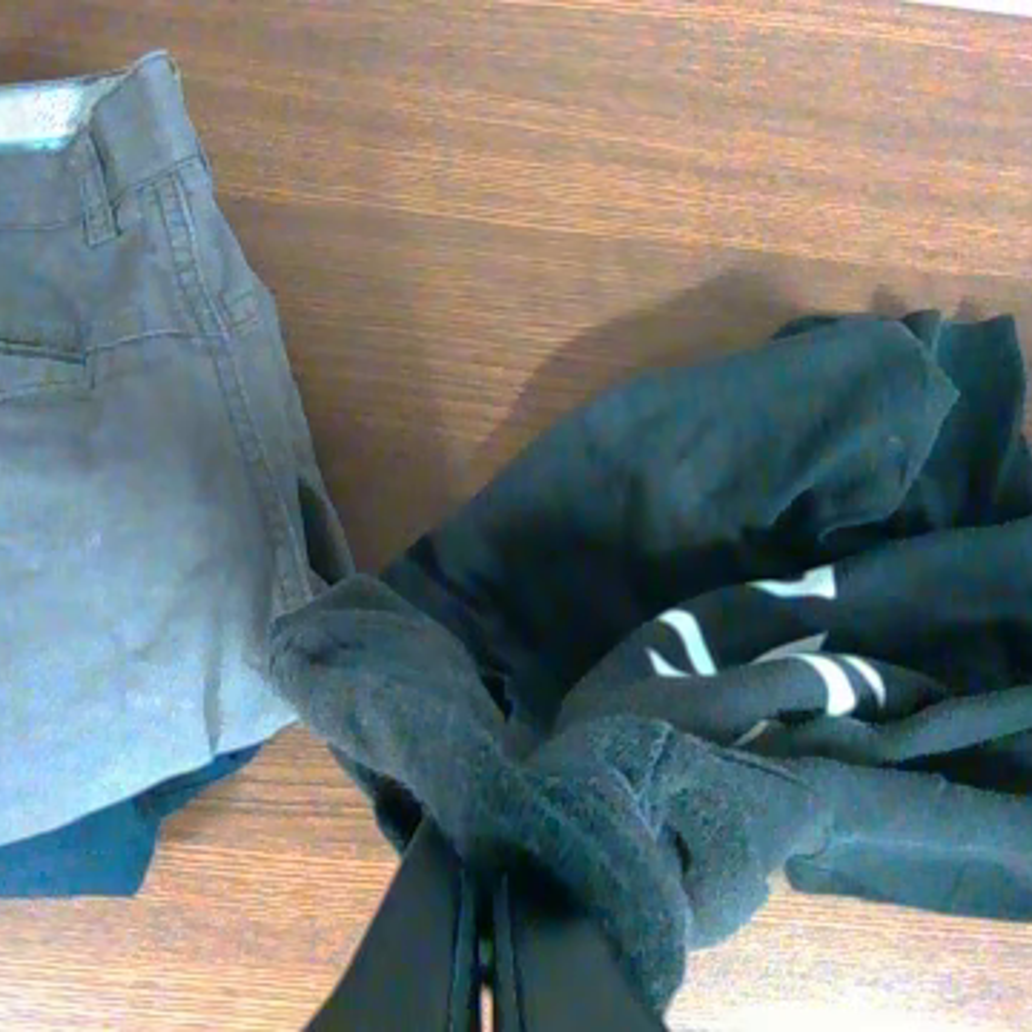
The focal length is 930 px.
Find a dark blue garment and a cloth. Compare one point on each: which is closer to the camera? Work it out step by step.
Dark blue garment: pixel (87, 858), depth ≈ 32.0 cm
Cloth: pixel (752, 655), depth ≈ 36.0 cm
Comparison: 32.0 < 36.0
Answer: dark blue garment
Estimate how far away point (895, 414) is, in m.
0.386
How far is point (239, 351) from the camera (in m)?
0.325
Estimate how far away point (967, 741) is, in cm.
35.8
